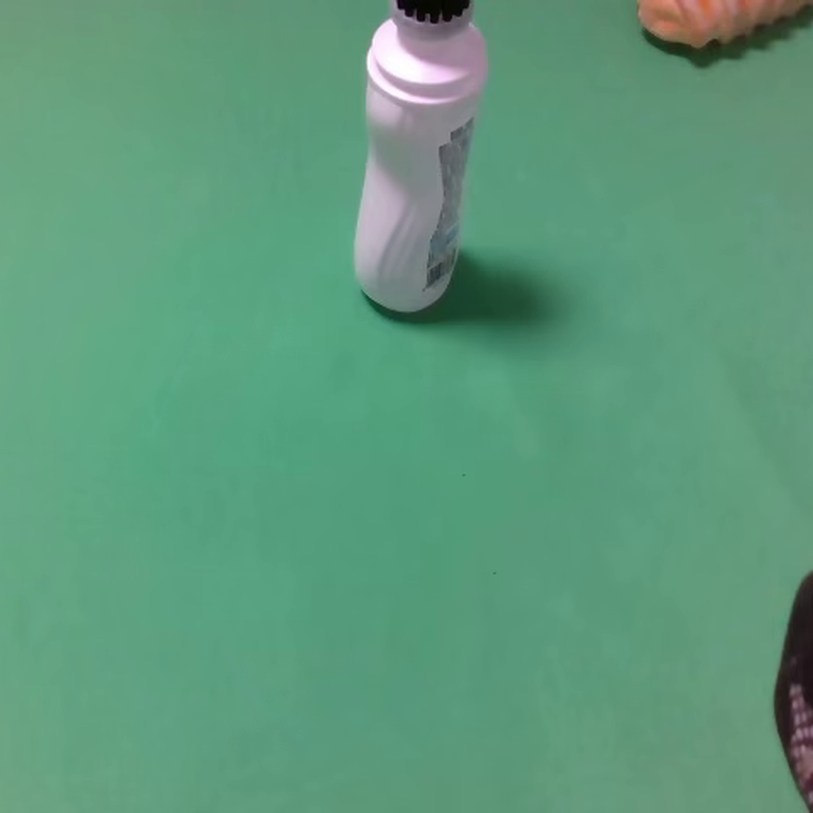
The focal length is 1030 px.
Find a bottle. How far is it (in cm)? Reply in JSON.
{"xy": [425, 58], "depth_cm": 33.0}
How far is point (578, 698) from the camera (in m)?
0.350
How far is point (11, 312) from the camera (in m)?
0.431
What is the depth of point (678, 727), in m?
0.345
